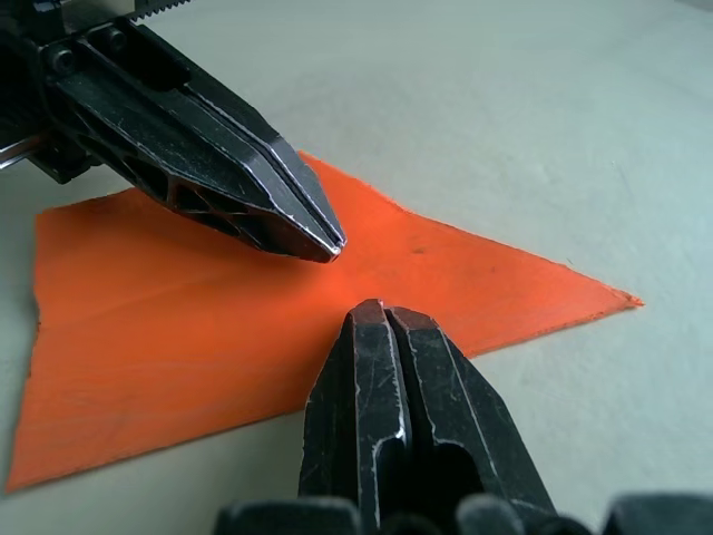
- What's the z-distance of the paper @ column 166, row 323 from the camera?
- 4.2 inches
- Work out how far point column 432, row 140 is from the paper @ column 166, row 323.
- 4.1 inches
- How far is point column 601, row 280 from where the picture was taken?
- 4.4 inches
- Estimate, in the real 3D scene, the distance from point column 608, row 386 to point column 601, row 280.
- 1.1 inches
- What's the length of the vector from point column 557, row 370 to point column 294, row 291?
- 2.6 inches
